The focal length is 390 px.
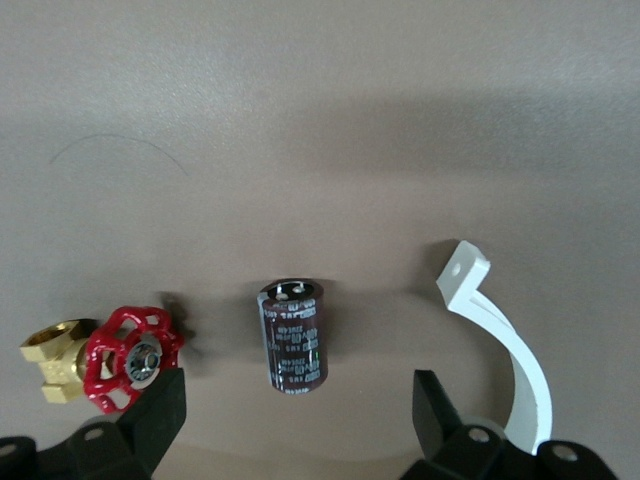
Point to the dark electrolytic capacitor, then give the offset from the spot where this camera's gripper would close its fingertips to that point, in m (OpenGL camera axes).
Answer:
(293,335), offset (-0.003, 0.023, -0.004)

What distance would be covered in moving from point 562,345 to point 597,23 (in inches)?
5.76

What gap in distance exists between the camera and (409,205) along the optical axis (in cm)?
17.7

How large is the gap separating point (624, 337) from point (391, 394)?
0.397ft

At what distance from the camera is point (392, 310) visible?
19.5 cm

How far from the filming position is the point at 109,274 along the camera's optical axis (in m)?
0.196

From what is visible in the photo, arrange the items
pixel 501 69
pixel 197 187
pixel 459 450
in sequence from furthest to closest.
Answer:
pixel 197 187, pixel 501 69, pixel 459 450

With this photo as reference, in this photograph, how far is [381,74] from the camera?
0.161 meters

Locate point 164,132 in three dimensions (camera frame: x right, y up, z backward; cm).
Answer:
(-7.1, 5.0, -17.3)

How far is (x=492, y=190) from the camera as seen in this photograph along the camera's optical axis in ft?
0.570

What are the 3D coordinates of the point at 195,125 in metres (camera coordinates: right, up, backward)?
(-0.057, 0.053, -0.171)

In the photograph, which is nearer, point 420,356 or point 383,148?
point 383,148

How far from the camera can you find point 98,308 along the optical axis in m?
0.202

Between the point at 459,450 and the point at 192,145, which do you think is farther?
the point at 192,145

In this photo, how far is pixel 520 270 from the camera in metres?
0.185

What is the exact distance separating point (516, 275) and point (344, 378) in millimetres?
102

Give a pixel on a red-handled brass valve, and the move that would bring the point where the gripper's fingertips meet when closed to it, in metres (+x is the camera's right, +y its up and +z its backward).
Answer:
[116, 357], offset (-0.077, 0.014, 0.001)

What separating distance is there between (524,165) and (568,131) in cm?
2.2

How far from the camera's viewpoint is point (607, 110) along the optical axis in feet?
0.530
